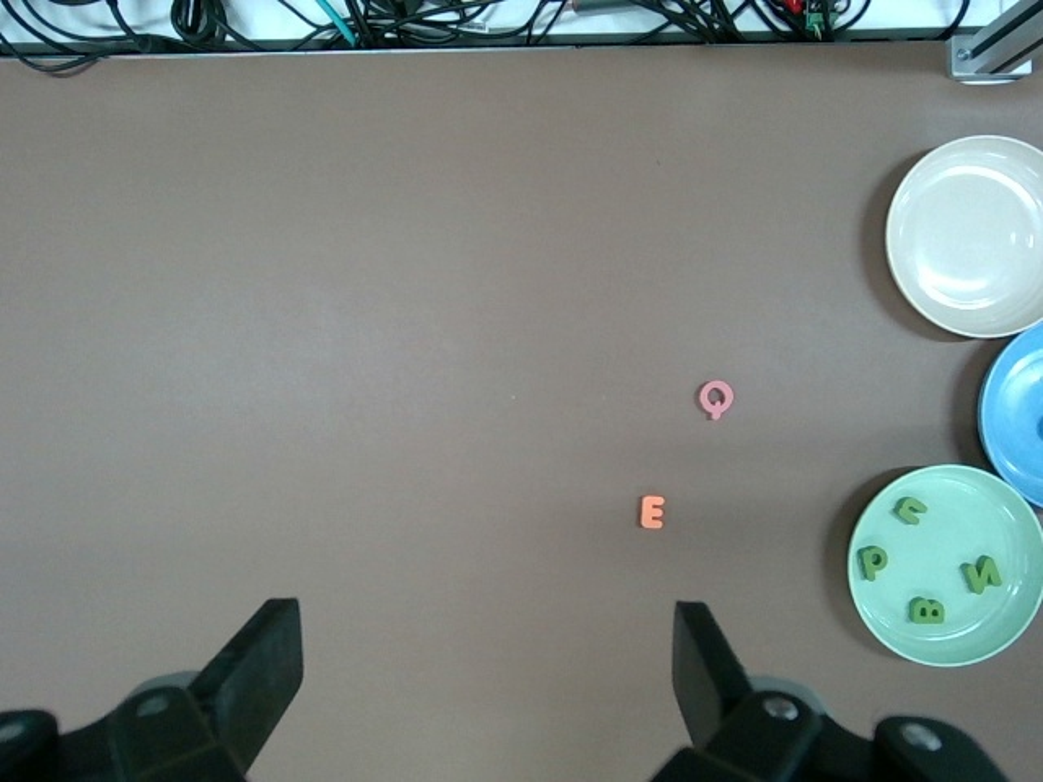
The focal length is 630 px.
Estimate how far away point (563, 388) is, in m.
0.633
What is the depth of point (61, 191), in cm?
62.3
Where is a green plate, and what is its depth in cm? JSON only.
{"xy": [1001, 525], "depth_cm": 62.9}
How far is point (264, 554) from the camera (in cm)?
62.9
